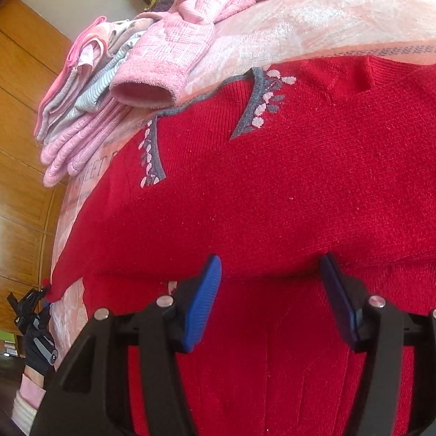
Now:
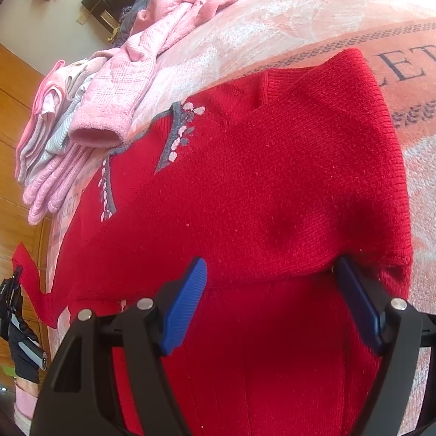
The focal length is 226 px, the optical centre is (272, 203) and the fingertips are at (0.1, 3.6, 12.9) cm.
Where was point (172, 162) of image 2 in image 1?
[259, 128]
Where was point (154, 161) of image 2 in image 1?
[228, 125]
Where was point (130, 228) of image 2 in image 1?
[194, 196]
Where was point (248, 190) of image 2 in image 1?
[371, 169]
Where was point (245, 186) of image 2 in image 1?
[367, 164]
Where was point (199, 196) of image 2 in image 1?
[307, 167]
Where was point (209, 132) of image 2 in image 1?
[306, 103]
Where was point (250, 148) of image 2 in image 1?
[368, 127]
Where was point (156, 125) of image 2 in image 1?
[228, 87]
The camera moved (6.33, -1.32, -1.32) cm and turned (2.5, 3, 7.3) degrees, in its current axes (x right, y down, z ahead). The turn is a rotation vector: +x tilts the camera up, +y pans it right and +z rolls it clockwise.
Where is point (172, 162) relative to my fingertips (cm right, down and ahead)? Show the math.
In image 1: (259, 128)
Lens distortion: too large to triangulate
Estimated depth: about 18.5 cm
Right of the camera: about -8.9 cm
Down from the camera: about -3.7 cm
Offset = (right, down, depth) - fingertips = (-8.9, -3.7, 18.5) - (0.1, 3.6, 12.9) = (-9.0, -7.3, 5.6) cm
Is that point where the fingertips would close? no
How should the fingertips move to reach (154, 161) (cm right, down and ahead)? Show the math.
In image 1: (228, 125)
Lens distortion: too large to triangulate
Estimated depth: about 21.2 cm
Right of the camera: about -12.4 cm
Down from the camera: about -4.4 cm
Offset = (right, down, depth) - fingertips = (-12.4, -4.4, 21.2) - (0.1, 3.6, 12.9) = (-12.5, -8.0, 8.3) cm
Is that point where the fingertips would close? no
